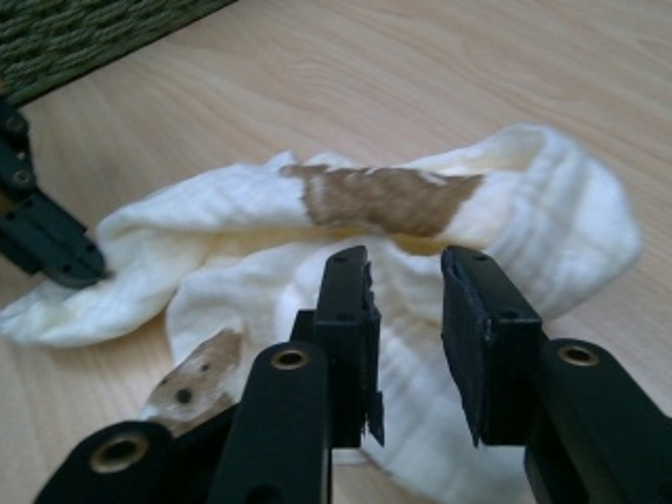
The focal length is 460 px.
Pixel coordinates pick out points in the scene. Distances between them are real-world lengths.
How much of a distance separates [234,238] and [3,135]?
0.337 ft

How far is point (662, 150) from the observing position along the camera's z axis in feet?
0.63

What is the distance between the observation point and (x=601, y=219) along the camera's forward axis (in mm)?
105

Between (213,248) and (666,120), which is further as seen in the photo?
(666,120)

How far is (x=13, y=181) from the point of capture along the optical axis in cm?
18.1

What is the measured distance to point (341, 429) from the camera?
7.3 cm

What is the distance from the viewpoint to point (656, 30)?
0.24 metres

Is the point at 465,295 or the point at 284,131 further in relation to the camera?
the point at 284,131

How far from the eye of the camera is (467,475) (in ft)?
0.35

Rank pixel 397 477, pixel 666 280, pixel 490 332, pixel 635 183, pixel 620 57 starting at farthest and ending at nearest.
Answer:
1. pixel 620 57
2. pixel 635 183
3. pixel 666 280
4. pixel 397 477
5. pixel 490 332

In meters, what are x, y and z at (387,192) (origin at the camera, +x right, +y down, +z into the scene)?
(0.015, -0.018, 0.133)

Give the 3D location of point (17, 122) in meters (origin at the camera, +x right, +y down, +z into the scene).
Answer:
(-0.125, -0.051, 0.188)

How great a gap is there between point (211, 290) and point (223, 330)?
0.048ft

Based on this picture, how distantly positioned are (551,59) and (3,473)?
305 mm

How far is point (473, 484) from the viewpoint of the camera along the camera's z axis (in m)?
0.11

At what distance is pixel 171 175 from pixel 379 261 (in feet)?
0.52

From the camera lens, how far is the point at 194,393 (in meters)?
0.14
